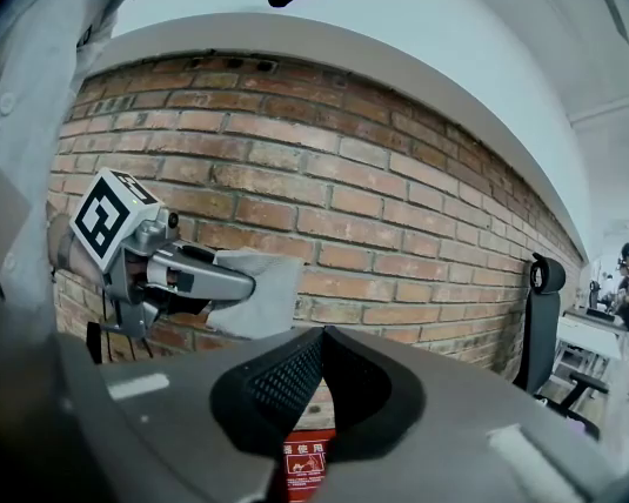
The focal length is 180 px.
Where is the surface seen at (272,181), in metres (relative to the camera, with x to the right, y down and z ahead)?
(-0.085, -0.138, 0.334)

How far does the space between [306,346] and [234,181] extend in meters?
0.34

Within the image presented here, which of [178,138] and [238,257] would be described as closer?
[238,257]

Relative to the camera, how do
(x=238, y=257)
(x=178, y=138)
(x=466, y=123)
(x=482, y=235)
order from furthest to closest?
(x=482, y=235) → (x=466, y=123) → (x=178, y=138) → (x=238, y=257)

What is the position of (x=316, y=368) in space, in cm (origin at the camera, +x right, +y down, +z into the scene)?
(0.1, 7.2, 9.8)

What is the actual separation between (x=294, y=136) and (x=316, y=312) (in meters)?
0.37

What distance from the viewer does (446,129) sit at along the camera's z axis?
37.6cm

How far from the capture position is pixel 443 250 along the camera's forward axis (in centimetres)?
40.5

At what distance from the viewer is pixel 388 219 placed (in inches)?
14.70

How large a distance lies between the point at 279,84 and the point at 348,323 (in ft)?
1.89

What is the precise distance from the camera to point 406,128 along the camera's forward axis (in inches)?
14.18

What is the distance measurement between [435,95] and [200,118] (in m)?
0.54

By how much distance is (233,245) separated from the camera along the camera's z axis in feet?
1.10

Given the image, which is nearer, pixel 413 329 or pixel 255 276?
pixel 255 276

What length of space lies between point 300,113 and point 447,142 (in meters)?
0.42

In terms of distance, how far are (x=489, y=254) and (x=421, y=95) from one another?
532 mm

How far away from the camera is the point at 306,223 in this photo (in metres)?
0.35

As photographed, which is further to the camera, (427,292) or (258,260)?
(427,292)

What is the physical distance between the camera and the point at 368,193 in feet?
1.20

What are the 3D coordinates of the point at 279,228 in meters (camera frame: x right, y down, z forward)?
(-0.069, -0.045, 0.344)

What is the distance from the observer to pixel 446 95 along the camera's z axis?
26.1cm

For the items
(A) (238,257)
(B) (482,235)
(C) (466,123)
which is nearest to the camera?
(A) (238,257)

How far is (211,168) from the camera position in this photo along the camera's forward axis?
0.31m
